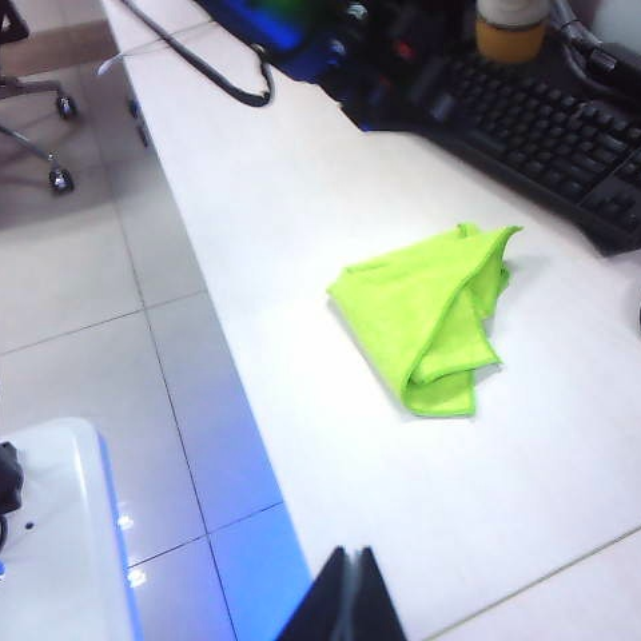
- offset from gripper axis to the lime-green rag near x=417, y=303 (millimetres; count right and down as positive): 8, 188
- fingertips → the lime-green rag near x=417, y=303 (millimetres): 444
